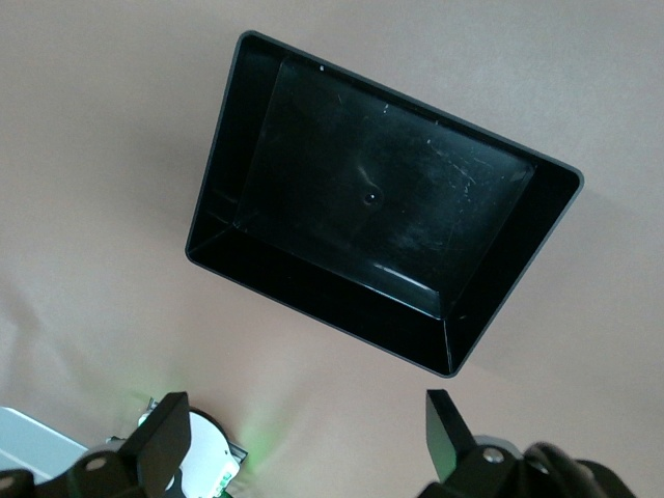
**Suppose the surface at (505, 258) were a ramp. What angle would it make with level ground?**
About 87°.

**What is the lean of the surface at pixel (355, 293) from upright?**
About 5°.

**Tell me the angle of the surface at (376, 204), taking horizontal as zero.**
About 1°.

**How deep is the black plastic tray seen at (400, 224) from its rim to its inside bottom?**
About 3.7 inches.

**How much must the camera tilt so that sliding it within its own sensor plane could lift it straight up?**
About 66°.

